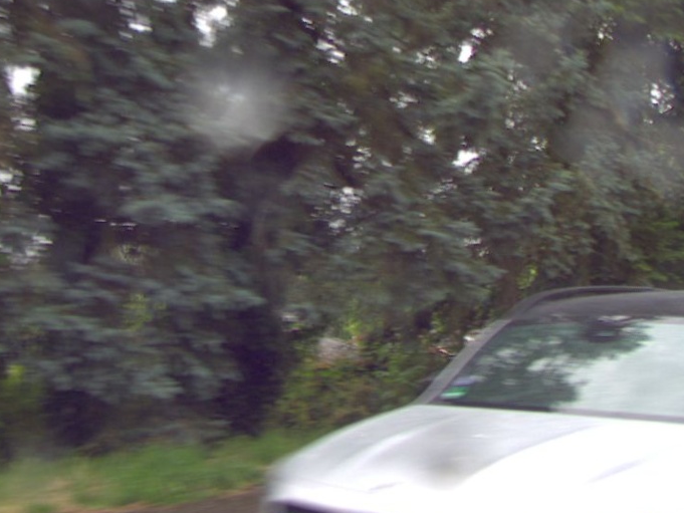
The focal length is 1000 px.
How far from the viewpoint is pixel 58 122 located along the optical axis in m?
7.95

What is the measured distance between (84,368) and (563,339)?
4.40m

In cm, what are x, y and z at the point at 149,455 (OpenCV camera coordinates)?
(-147, 147, 748)

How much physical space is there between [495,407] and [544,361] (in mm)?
1495

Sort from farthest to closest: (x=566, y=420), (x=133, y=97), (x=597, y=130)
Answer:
1. (x=597, y=130)
2. (x=133, y=97)
3. (x=566, y=420)

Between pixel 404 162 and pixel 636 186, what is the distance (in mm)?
4259

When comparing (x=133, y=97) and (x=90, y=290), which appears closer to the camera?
(x=90, y=290)

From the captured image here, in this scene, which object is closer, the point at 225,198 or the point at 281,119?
the point at 225,198

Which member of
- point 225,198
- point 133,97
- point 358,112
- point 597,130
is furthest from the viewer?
point 597,130

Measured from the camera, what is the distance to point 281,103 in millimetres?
9668

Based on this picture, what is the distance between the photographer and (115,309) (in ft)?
27.1

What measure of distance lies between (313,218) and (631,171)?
16.9 ft

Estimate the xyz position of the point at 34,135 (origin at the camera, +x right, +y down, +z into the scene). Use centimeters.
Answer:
(-261, -101, 826)

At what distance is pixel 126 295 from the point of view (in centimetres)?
838

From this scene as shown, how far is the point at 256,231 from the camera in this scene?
9.65 meters

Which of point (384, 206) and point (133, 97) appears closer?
point (133, 97)

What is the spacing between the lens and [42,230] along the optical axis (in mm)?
9283

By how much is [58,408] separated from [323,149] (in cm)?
353

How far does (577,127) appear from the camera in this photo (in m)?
13.4

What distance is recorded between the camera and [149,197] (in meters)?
7.75

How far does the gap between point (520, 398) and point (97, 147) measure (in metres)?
5.17

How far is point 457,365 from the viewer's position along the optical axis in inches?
200

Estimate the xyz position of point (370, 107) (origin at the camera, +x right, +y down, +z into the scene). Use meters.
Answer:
(0.25, -1.42, 10.18)
